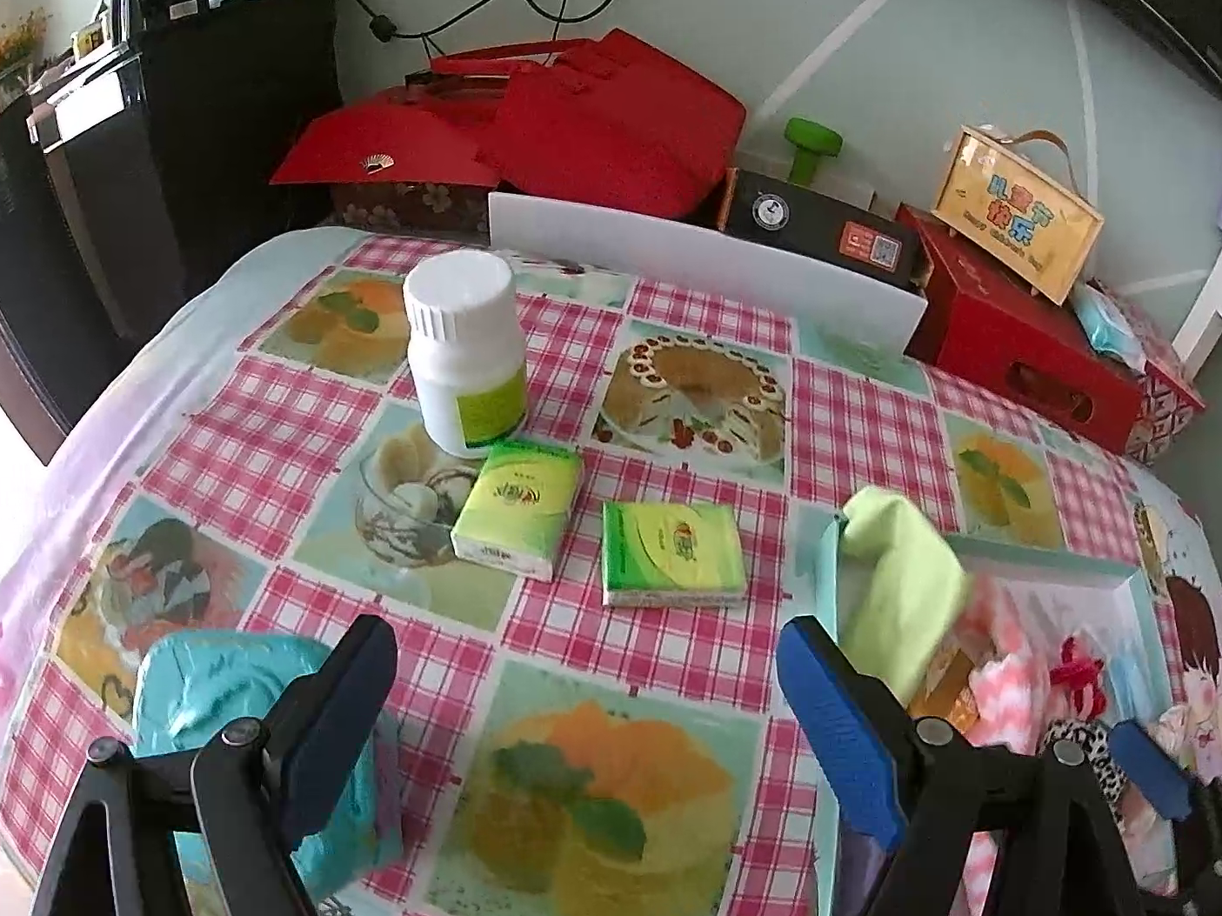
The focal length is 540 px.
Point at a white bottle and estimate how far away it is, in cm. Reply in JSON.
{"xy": [466, 352], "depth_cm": 22.7}
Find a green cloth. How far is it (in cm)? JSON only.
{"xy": [916, 596], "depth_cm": 19.3}
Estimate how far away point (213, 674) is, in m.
0.121
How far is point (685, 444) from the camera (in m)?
0.302
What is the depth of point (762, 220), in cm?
38.5
